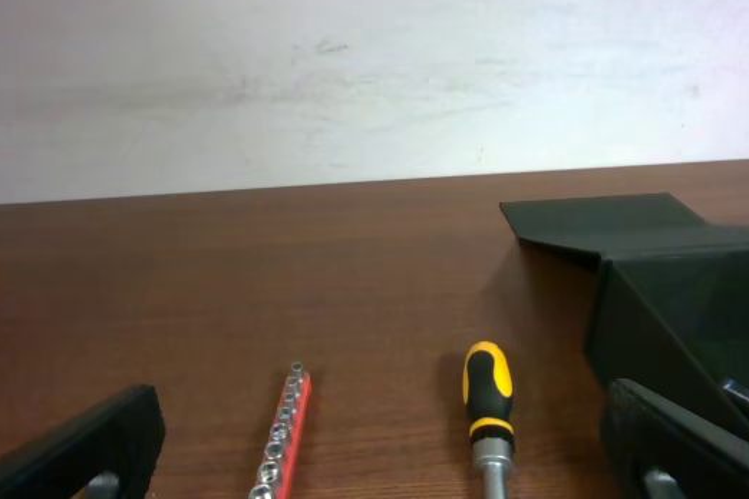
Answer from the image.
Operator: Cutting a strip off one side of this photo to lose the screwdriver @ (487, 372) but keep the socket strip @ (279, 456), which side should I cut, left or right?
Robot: Right.
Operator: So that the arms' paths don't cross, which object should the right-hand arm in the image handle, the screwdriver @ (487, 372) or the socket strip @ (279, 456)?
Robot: The screwdriver.
